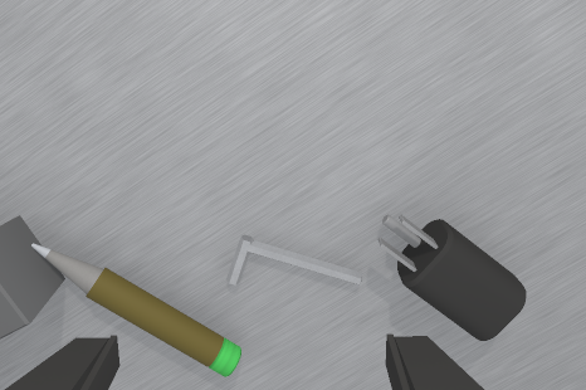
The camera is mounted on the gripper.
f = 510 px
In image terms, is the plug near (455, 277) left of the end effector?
no
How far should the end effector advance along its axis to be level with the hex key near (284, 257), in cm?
about 9.9cm
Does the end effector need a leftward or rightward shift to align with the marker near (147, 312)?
left
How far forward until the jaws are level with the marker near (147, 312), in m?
about 0.091m
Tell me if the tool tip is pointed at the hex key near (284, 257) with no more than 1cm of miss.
no
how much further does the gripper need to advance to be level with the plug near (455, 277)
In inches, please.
about 3.1in
